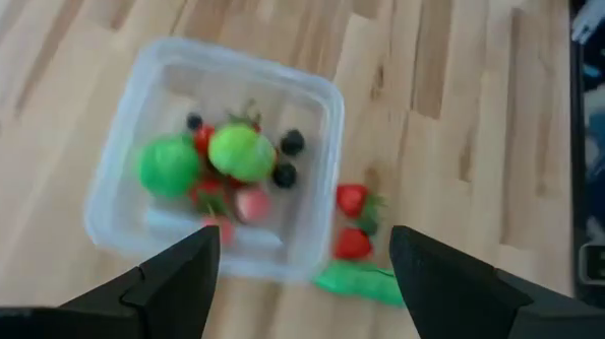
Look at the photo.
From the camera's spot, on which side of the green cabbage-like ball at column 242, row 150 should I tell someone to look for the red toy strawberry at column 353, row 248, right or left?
right
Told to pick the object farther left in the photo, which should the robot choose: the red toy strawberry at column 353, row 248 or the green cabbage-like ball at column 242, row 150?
the green cabbage-like ball
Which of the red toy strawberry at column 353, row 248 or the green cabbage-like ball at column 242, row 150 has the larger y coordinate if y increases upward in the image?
the green cabbage-like ball
